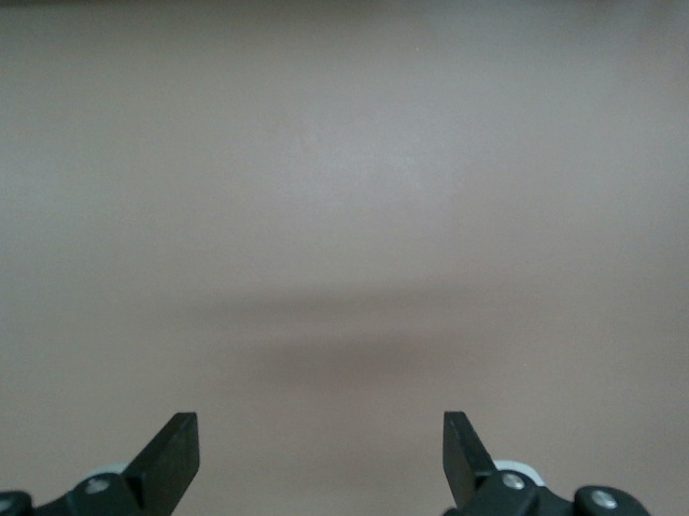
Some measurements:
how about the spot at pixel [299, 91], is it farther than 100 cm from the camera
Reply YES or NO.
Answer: NO
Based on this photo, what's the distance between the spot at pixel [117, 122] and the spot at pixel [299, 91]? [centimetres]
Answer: Roughly 24.5 cm.
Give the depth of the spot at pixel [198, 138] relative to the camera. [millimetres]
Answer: Roughly 550 mm from the viewpoint.
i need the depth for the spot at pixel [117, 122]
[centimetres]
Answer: The depth is 54.9 cm.
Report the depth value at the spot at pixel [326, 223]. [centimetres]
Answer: It's about 55.9 cm away.
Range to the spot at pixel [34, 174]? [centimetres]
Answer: Somewhere near 55.7 cm.
